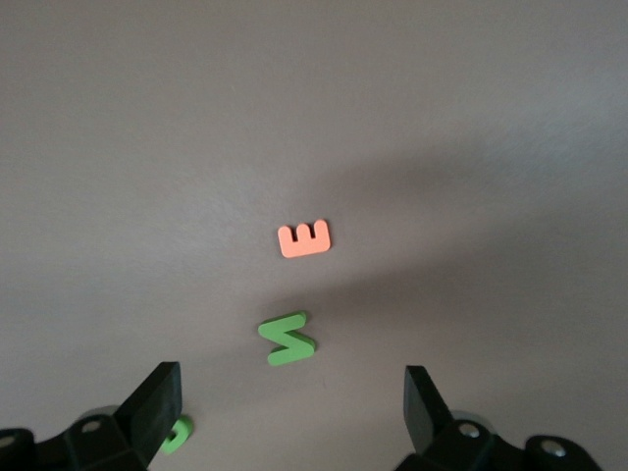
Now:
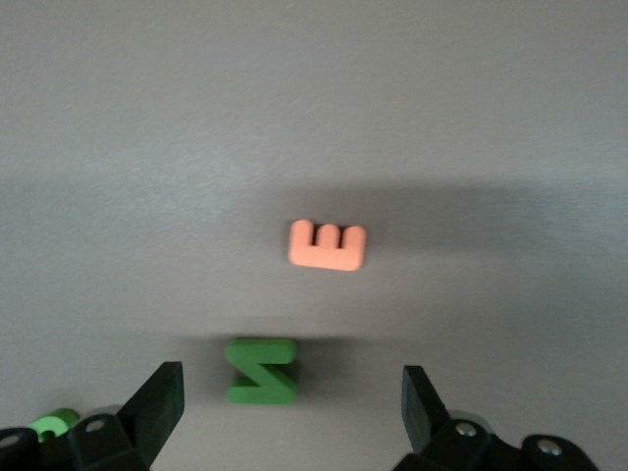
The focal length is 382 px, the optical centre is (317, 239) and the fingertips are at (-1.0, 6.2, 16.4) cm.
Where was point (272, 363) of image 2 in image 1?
[292, 329]
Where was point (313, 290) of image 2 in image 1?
[306, 271]
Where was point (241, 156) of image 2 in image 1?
[231, 196]
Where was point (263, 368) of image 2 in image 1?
[287, 334]
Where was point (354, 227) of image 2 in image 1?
[319, 221]
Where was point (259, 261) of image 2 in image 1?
[263, 263]
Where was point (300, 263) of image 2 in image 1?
[290, 256]
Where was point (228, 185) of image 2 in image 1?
[228, 219]
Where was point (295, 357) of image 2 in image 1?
[308, 320]
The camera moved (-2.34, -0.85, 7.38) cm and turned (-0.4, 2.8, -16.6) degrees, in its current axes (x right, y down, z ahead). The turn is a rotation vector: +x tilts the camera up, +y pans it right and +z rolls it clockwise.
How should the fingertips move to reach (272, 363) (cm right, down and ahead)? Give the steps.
Match in image 1: (292, 329)
Lens distortion: small
Corrected for the turn = (292, 329) rotated by (0.4, -2.8, 16.6) degrees = (249, 313)
Shift in y = 313 − 363 = -50 px
Pixels from centre = 313 − 239 = 74 px
Depth = (focal length × move down − pixels from centre × move ahead) ÷ shift = (382 × (-0.85) − 74 × 7.38) ÷ (-50) = (-324.7 − 546.12) ÷ (-50) = -870.82 ÷ (-50) = 17.4 cm
Right of the camera = (x − centre x) × depth ÷ focal length = (272 − 317) × 17.4 ÷ 382 = -2.0 cm
Down from the camera = (y − centre y) × depth ÷ focal length = (363 − 239) × 17.4 ÷ 382 = 5.6 cm
Offset = (right, down, depth) − fingertips = (-2.0, 5.6, 17.4) − (-1.0, 6.2, 16.4) = (-1.0, -0.6, 1.0) cm
Is that point where the fingertips would close? maybe
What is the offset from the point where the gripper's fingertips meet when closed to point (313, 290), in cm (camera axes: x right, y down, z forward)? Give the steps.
Match in image 1: (306, 271)
Lens distortion: small
Corrected for the turn = (306, 271) rotated by (0.4, -2.8, 16.6) degrees = (279, 261)
Shift in x = 279 − 313 = -34 px
Pixels from centre = 279 − 317 = -38 px
Depth = (focal length × move right − pixels from centre × move ahead) ÷ shift = (382 × (-2.34) − (-38) × 7.38) ÷ (-34) = (-893.88 − (-280.44)) ÷ (-34) = -613.44 ÷ (-34) = 18.0 cm
Right of the camera = (x − centre x) × depth ÷ focal length = (313 − 317) × 18.0 ÷ 382 = -0.2 cm
Down from the camera = (y − centre y) × depth ÷ focal length = (290 − 239) × 18.0 ÷ 382 = 2.4 cm
Offset = (right, down, depth) − fingertips = (-0.2, 2.4, 18.0) − (-1.0, 6.2, 16.4) = (0.8, -3.8, 1.6) cm
Is that point where the fingertips would close? no
